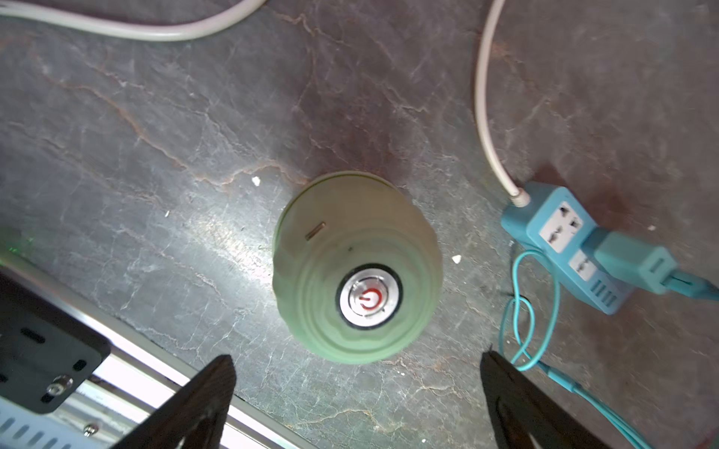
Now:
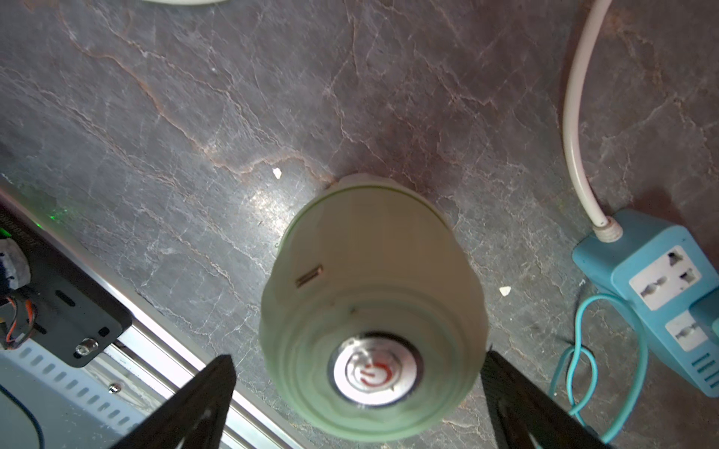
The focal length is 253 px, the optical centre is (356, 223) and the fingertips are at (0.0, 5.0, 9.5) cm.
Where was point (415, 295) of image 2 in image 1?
[391, 232]
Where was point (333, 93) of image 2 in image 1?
[300, 109]
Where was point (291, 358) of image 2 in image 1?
[307, 298]
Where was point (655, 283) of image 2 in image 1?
[556, 231]
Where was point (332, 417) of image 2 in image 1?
[342, 343]
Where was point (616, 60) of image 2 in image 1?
[504, 75]
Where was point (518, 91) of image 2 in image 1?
[443, 100]
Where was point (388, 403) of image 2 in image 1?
[381, 322]
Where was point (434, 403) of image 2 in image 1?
[414, 316]
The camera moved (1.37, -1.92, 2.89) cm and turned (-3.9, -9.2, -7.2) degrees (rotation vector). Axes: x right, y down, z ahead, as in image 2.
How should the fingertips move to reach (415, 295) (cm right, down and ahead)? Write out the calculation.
In image 1: (391, 232)
Lens distortion: small
With the camera's turn undone = (391, 232) rotated by (3.9, 9.2, 7.2) degrees = (433, 222)
Shift in y = 222 − 295 = -73 px
Pixels from centre = 222 − 223 = -1 px
Depth = (focal length × move down − pixels from centre × move ahead) ÷ shift = (253 × (-1.92) − (-1) × 2.89) ÷ (-73) = (-485.76 − (-2.89)) ÷ (-73) = -482.87 ÷ (-73) = 6.6 cm
Right of the camera = (x − centre x) × depth ÷ focal length = (415 − 356) × 6.6 ÷ 253 = 1.5 cm
Down from the camera = (y − centre y) × depth ÷ focal length = (295 − 223) × 6.6 ÷ 253 = 1.9 cm
Offset = (right, down, depth) − fingertips = (1.5, 1.9, 6.6) − (0.0, 5.0, 9.5) = (1.5, -3.1, -2.9) cm
Would closing now pinch that exact spot? no
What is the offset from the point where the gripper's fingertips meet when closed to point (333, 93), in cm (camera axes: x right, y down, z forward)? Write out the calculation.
In image 1: (300, 109)
Lens distortion: small
With the camera's turn undone = (300, 109) rotated by (3.9, 9.2, 7.2) degrees = (356, 86)
Shift in x = 356 − 333 = 23 px
Pixels from centre = 356 − 356 = 0 px
Depth = (focal length × move right − pixels from centre × move ahead) ÷ shift = (253 × 1.37 − 0 × 2.89) ÷ 23 = (346.61 − 0) ÷ 23 = 346.61 ÷ 23 = 15.1 cm
Right of the camera ≈ -1.4 cm
Down from the camera ≈ -7.2 cm
Offset = (right, down, depth) − fingertips = (-1.4, -7.2, 15.1) − (0.0, 5.0, 9.5) = (-1.4, -12.2, 5.6) cm
Would closing now pinch that exact spot? no
